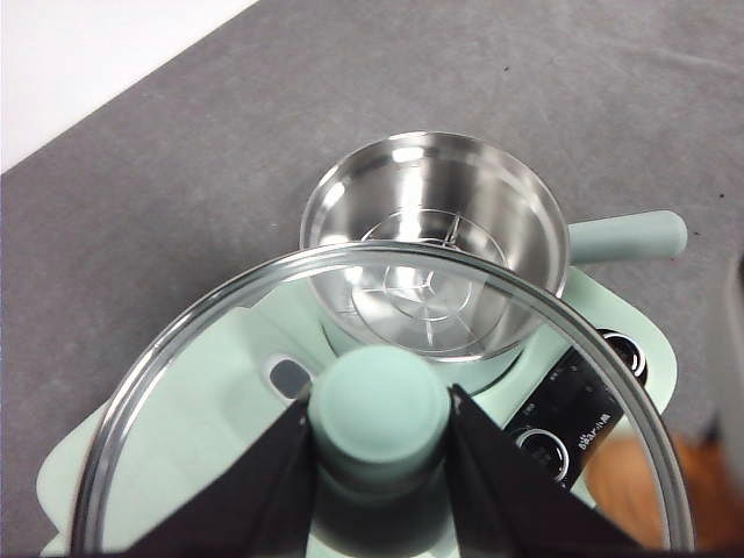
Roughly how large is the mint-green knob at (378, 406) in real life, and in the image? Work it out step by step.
Physical size ~ 3.0 cm
Edge pixels: (359, 490), (393, 347)
Size in pixels = sqrt((393 - 359)**2 + (490 - 347)**2) = 147 px
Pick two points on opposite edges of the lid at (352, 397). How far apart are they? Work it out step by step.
Physical size ~ 15.4 cm
Edge pixels: (113, 396), (649, 400)
Size in pixels = sqrt((649 - 113)**2 + (400 - 396)**2) = 536 px
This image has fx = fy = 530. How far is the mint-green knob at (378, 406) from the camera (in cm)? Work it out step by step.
Depth = focal length * physical size / size in pixels = 530 * 3.0 / 147 = 10.8 cm
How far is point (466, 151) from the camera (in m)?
0.339
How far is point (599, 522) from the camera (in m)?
0.072
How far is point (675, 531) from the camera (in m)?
0.132
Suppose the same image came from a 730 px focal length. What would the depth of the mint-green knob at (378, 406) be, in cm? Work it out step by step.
Depth = focal length * physical size / size in pixels = 730 * 3.0 / 147 = 14.9 cm
